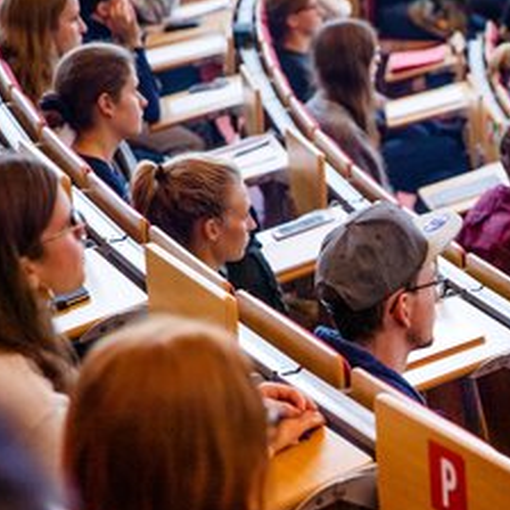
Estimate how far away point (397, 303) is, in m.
2.867
